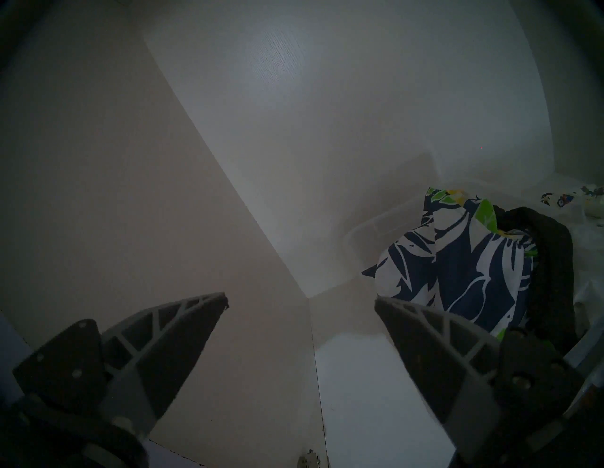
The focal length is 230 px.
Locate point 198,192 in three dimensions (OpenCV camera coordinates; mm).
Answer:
(-175, -69, 383)

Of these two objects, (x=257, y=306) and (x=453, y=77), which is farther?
(x=453, y=77)

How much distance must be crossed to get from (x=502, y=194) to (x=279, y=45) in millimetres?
738

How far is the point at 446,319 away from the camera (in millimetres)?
75

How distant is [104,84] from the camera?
0.243 metres

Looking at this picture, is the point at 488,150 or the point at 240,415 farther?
the point at 488,150

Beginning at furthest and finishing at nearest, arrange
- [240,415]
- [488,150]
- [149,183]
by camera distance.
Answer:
1. [488,150]
2. [149,183]
3. [240,415]

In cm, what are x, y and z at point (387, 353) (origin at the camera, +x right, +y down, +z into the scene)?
(17.9, 24.7, 44.7)

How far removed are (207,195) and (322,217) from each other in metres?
0.302

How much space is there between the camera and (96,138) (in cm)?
20.8

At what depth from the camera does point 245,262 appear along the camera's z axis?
43.1cm

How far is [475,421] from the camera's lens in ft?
0.158

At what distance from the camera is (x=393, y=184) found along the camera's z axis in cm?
58.3

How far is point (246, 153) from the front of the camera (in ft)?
1.723

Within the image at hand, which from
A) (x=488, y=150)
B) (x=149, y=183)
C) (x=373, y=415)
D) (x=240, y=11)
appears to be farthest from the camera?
(x=488, y=150)

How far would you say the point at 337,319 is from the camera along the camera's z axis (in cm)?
58.9

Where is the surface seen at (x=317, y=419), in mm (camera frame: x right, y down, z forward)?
(31, 339, 376)

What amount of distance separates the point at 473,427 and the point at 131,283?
0.241m

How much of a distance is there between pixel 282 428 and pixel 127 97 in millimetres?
522

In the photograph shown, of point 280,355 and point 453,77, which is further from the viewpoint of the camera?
point 453,77

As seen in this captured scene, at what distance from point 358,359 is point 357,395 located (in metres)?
0.078

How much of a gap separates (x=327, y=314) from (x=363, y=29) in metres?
0.696

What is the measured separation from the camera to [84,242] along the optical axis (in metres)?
0.156
